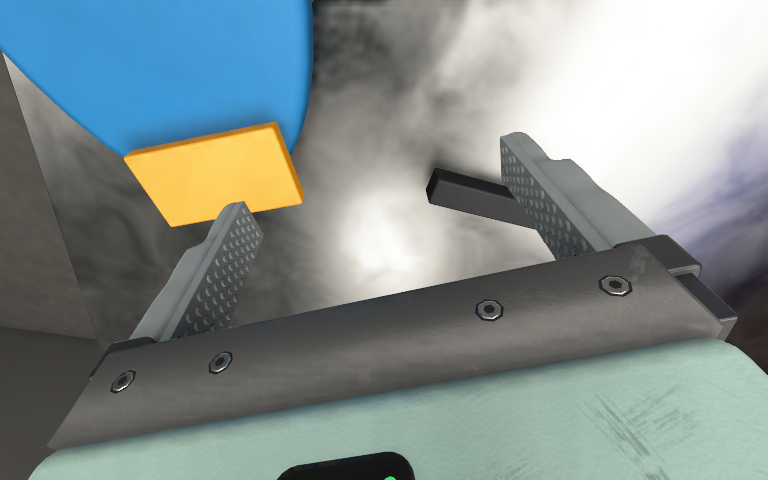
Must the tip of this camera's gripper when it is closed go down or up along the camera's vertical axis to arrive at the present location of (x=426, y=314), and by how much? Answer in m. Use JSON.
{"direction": "down", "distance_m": 0.036}

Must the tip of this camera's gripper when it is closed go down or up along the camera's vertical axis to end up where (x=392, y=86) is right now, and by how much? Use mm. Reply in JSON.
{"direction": "up", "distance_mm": 72}

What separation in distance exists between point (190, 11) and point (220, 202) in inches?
3.91

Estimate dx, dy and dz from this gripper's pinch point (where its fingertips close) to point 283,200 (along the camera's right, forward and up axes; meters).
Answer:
(-0.057, 0.063, 0.002)

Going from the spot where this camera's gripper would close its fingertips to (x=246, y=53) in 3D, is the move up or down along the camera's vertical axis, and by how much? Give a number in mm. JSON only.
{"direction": "up", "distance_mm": 72}

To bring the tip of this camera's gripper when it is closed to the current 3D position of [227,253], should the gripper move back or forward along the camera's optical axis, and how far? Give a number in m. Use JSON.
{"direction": "back", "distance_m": 0.022}

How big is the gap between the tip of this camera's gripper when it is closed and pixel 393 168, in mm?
99

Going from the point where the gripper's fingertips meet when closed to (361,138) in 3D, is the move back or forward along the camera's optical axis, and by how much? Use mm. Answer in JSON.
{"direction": "forward", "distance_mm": 80}

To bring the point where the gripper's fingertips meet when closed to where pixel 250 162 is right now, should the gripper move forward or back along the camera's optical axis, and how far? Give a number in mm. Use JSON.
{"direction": "forward", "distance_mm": 47}

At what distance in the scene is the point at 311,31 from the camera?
18.1 cm

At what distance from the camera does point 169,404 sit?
0.06m

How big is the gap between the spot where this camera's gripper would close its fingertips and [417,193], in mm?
111

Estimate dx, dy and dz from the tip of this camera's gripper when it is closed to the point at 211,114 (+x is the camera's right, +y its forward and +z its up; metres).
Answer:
(-0.091, 0.042, 0.048)

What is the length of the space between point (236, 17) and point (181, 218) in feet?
0.40

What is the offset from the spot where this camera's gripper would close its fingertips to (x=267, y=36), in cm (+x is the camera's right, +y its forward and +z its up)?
(-5.3, 2.0, 7.9)

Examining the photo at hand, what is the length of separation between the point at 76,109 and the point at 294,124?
118 mm

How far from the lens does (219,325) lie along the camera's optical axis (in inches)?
4.54

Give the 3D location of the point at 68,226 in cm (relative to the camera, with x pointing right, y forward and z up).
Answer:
(-24.4, 26.7, 1.0)

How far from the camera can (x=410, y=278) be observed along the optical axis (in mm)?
311

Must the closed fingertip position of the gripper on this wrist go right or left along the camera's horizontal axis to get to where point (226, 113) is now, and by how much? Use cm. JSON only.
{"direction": "left", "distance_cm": 8.3}
